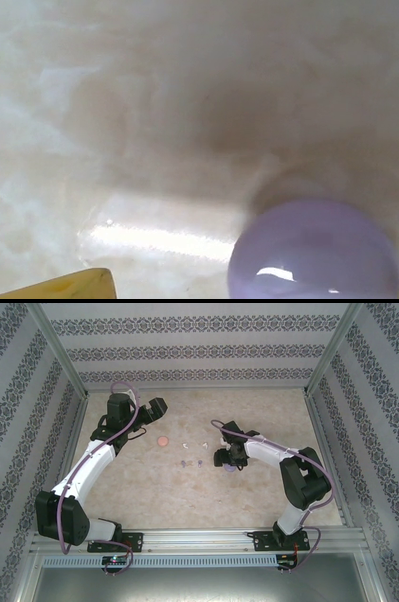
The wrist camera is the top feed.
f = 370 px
[request] Tell the distance of the fingers tips to the closed-looking purple case seen at <315, 281>. In centimeters, please. Digits only.
[reply] 1.6
